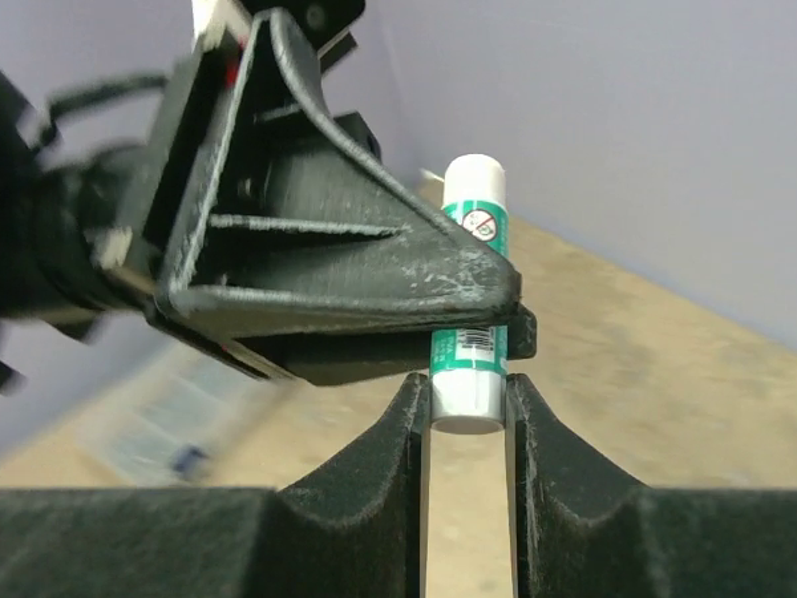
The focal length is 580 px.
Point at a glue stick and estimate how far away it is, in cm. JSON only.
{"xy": [468, 350], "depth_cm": 14.0}
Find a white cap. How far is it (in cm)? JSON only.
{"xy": [472, 182], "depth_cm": 15.9}
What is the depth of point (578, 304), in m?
0.606
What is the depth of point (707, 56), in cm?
42.7
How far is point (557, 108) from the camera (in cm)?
57.9
